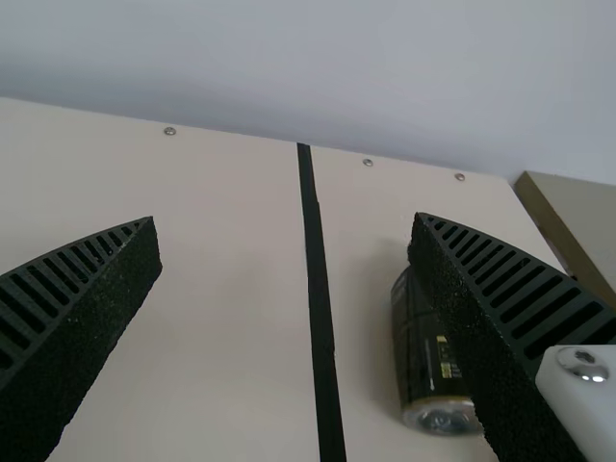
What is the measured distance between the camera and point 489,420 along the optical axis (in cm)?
7.8

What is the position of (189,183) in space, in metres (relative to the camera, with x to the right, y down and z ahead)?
(-0.129, -0.051, 0.407)

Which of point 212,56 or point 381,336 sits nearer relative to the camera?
point 381,336

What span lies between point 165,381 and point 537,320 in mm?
259

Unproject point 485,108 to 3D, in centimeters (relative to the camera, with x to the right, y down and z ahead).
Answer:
(25.2, -17.5, 53.6)

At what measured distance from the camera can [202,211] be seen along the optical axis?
1.260ft

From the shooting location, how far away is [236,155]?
1.504ft

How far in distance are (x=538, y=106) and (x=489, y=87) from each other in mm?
86

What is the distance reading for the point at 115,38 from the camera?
44.4cm

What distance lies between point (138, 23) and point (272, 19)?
15.6cm

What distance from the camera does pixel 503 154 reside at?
59.5 centimetres

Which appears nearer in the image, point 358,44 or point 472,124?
point 358,44

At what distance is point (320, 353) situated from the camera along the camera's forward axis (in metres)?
0.308

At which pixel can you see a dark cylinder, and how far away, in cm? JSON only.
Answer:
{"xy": [423, 356], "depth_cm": 25.8}

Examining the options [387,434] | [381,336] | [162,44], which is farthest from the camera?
[162,44]

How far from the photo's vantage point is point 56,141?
16.00 inches

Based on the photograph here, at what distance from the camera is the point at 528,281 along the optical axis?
0.081 m

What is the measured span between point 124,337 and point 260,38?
366 millimetres
